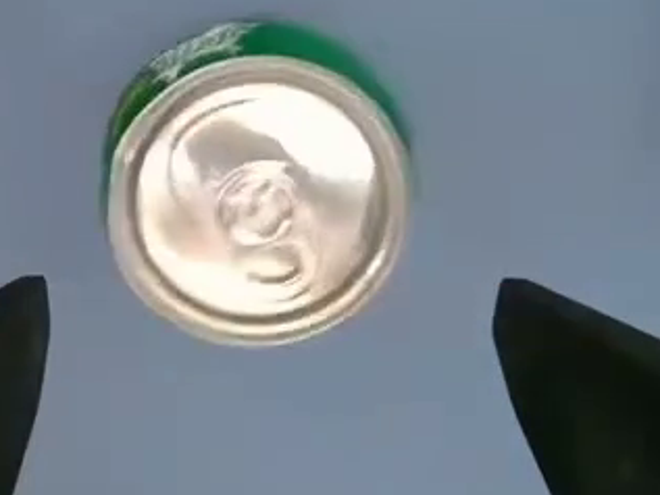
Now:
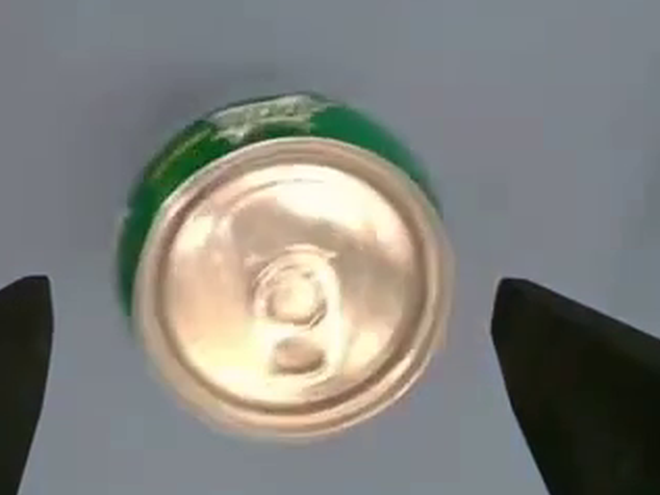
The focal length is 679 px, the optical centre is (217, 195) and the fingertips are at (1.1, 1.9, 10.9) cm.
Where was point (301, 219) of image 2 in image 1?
[250, 136]
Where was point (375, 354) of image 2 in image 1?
[348, 254]
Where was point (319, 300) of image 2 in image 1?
[283, 210]
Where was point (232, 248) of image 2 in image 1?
[192, 172]
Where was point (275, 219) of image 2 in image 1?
[226, 140]
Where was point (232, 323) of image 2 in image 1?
[203, 241]
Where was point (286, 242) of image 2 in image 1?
[241, 158]
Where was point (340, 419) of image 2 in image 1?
[325, 321]
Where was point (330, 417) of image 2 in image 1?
[314, 320]
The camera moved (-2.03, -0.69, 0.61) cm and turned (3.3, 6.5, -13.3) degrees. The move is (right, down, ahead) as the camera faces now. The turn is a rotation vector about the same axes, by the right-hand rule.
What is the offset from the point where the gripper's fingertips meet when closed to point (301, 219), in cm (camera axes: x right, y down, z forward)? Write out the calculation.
Same point in image 1: (250, 136)
Lens distortion: small
Corrected for the turn = (250, 136) rotated by (-3.3, -6.5, 13.3) degrees = (182, 175)
Shift in x = 182 − 301 = -119 px
Pixels from centre = 182 − 217 = -35 px
Depth = (focal length × move right − pixels from centre × move ahead) / shift = (679 × (-2.03) − (-35) × 0.61) / (-119) = (-1378.37 − (-21.35)) / (-119) = -1357.02 / (-119) = 11.4 cm
Right of the camera = (x − centre x) × depth / focal length = (301 − 217) × 11.4 / 679 = 1.4 cm
Down from the camera = (y − centre y) × depth / focal length = (219 − 195) × 11.4 / 679 = 0.4 cm
Offset = (right, down, depth) − fingertips = (1.4, 0.4, 11.4) − (1.1, 1.9, 10.9) = (0.3, -1.5, 0.5) cm
Between the fingers? maybe
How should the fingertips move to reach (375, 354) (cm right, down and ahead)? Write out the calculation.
Same point in image 1: (348, 254)
Lens distortion: small
Corrected for the turn = (348, 254) rotated by (-3.3, -6.5, 13.3) degrees = (249, 312)
Shift in x = 249 − 375 = -126 px
Pixels from centre = 249 − 217 = 32 px
Depth = (focal length × move right − pixels from centre × move ahead) / shift = (679 × (-2.03) − 32 × 0.61) / (-126) = (-1378.37 − 19.52) / (-126) = -1397.89 / (-126) = 11.1 cm
Right of the camera = (x − centre x) × depth / focal length = (375 − 217) × 11.1 / 679 = 2.6 cm
Down from the camera = (y − centre y) × depth / focal length = (354 − 195) × 11.1 / 679 = 2.6 cm
Offset = (right, down, depth) − fingertips = (2.6, 2.6, 11.1) − (1.1, 1.9, 10.9) = (1.5, 0.7, 0.2) cm
Between the fingers? yes
